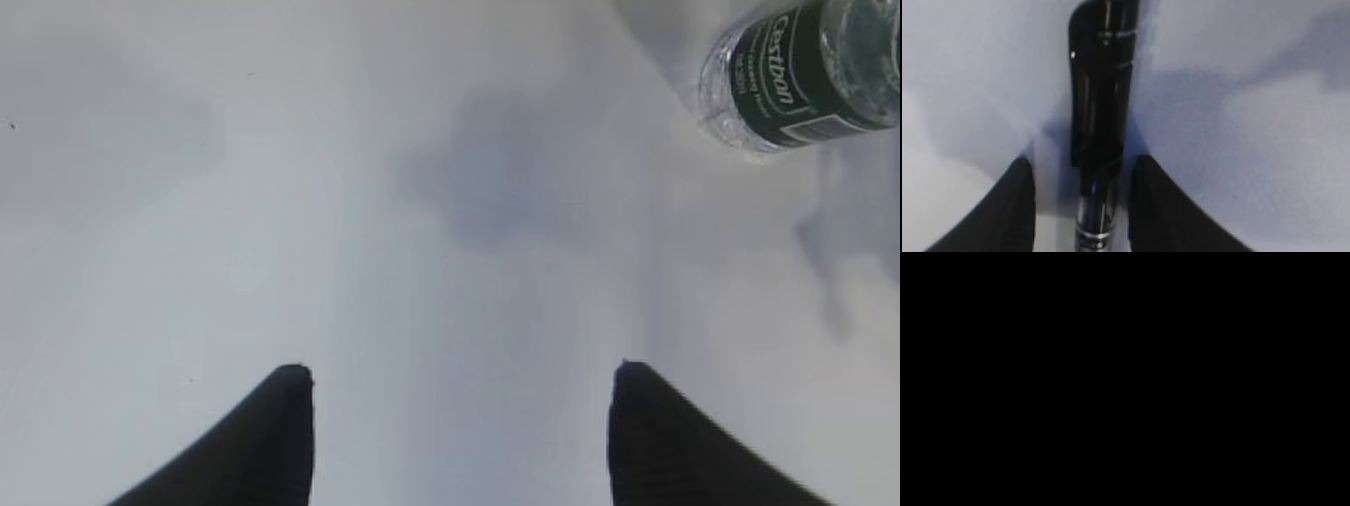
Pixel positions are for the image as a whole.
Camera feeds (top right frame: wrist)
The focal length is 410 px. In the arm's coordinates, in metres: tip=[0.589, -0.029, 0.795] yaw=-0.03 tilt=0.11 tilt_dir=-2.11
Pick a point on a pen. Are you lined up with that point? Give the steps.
Pen: pixel (1102, 66)
Spot straight below the gripper: (1079, 169)
Offset right in the picture ~ 0.006 m
Offset up in the picture ~ 0.038 m
Picture right, in the arm's axes = (cos(yaw), sin(yaw)) = (cos(-0.03), sin(-0.03)) = (1.000, -0.030)
Picture up, in the arm's axes = (-sin(yaw), cos(yaw)) = (0.030, 1.000)
Move = offset right * picture right + offset up * picture up = 0.006 * (1.000, -0.030) + 0.038 * (0.030, 1.000) = (0.007, 0.038) m
Goal = tip + move = (0.589, -0.029) + (0.007, 0.038) = (0.596, 0.009) m
Length of the move = sqrt(0.007**2 + 0.038**2) = 0.039 m
Lined up (within 0.02 m)? 0.039 >= 0.02, so no
